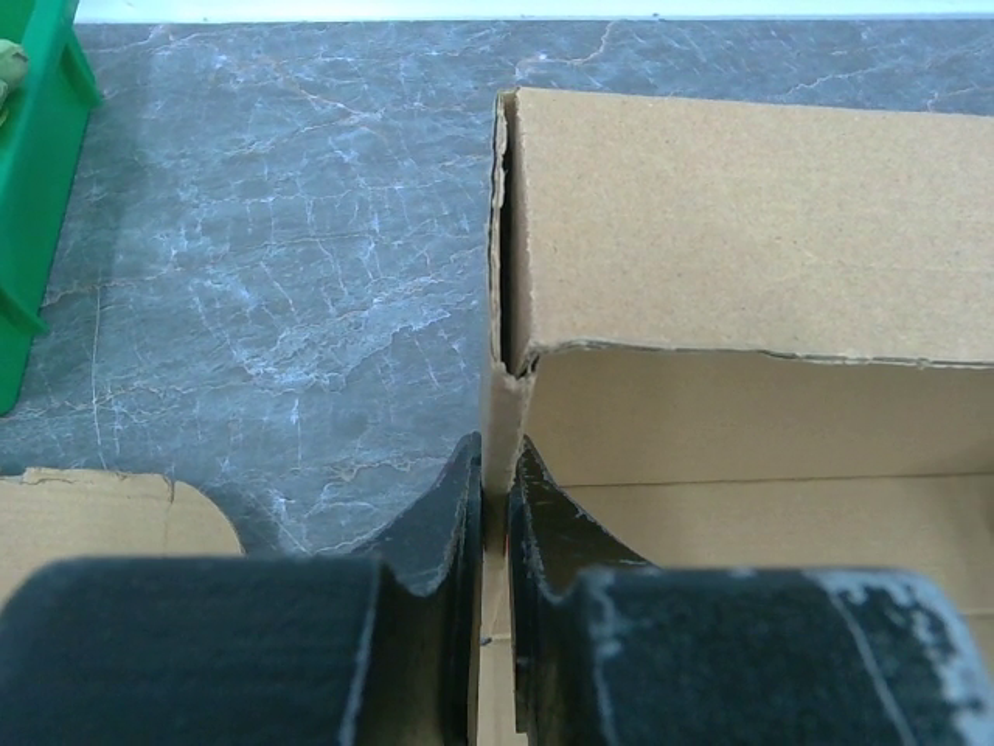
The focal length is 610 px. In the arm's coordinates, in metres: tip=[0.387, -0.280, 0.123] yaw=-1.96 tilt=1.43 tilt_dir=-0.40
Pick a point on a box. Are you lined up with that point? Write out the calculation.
Box: pixel (743, 291)
Spot straight below the gripper: (497, 454)
Gap right in the image: about 0.028 m
Gap up in the image: about -0.009 m (measured parallel to the ground, though from here the point appears above the landing spot)
Image right, in the arm's axes = (cos(yaw), sin(yaw)) = (cos(-1.96), sin(-1.96)) = (-0.379, -0.925)
Image up, in the arm's axes = (-sin(yaw), cos(yaw)) = (0.925, -0.379)
Move = gap right * image right + gap up * image up = 0.028 * (-0.379, -0.925) + (-0.009) * (0.925, -0.379) = (-0.019, -0.022) m
Target = tip + move = (0.387, -0.280) + (-0.019, -0.022) = (0.368, -0.302) m
Length of the move = sqrt((-0.019)^2 + (-0.022)^2) = 0.029 m
Lined up (within 0.02 m)? 0.029 >= 0.02, so no
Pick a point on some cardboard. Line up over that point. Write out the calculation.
Cardboard: pixel (56, 513)
Spot straight below the gripper: (497, 454)
Gap right in the image: about -0.148 m
Gap up in the image: about 0.010 m (measured parallel to the ground, though from here the point appears below the landing spot)
Image right, in the arm's axes = (cos(yaw), sin(yaw)) = (cos(-1.96), sin(-1.96)) = (-0.379, -0.925)
Image up, in the arm's axes = (-sin(yaw), cos(yaw)) = (0.925, -0.379)
Move = gap right * image right + gap up * image up = -0.148 * (-0.379, -0.925) + 0.010 * (0.925, -0.379) = (0.065, 0.133) m
Target = tip + move = (0.387, -0.280) + (0.065, 0.133) = (0.452, -0.147) m
Length of the move = sqrt(0.065^2 + 0.133^2) = 0.148 m
Lined up to begin with (within 0.02 m)? 0.148 >= 0.02, so no
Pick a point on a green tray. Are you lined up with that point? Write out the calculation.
Green tray: pixel (42, 131)
Spot straight below the gripper: (497, 454)
Gap right in the image: about -0.205 m
Gap up in the image: about 0.182 m
Image right, in the arm's axes = (cos(yaw), sin(yaw)) = (cos(-1.96), sin(-1.96)) = (-0.379, -0.925)
Image up, in the arm's axes = (-sin(yaw), cos(yaw)) = (0.925, -0.379)
Move = gap right * image right + gap up * image up = -0.205 * (-0.379, -0.925) + 0.182 * (0.925, -0.379) = (0.246, 0.121) m
Target = tip + move = (0.387, -0.280) + (0.246, 0.121) = (0.633, -0.159) m
Length of the move = sqrt(0.246^2 + 0.121^2) = 0.274 m
Lined up (within 0.02 m)? 0.274 >= 0.02, so no
